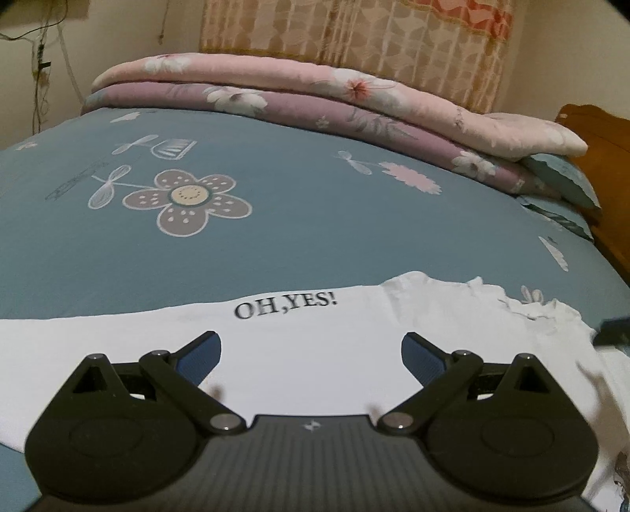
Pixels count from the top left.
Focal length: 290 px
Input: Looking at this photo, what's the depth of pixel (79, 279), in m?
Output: 0.213 m.
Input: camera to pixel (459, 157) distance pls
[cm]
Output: 78.1 cm.
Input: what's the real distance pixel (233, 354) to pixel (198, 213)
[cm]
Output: 20.6 cm.
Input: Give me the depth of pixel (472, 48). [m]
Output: 1.532 m.
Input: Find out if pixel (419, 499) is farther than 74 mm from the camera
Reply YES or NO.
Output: NO.
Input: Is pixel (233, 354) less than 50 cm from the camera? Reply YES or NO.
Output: YES.
